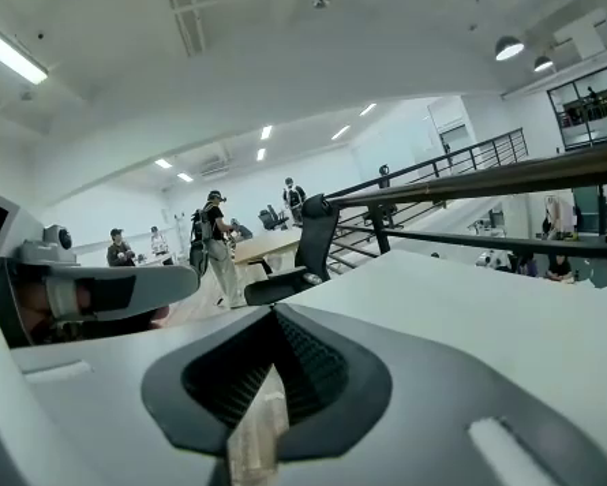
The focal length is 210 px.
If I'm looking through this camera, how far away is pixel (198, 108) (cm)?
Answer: ~200.2 cm
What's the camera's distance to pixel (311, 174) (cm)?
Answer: ~597.8 cm
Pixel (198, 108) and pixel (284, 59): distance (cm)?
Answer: ~140.1 cm
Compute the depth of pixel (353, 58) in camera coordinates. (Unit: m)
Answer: ~2.403 m
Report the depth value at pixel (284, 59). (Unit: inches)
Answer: ~84.2 in
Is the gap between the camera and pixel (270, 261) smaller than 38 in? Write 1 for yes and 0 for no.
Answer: 0
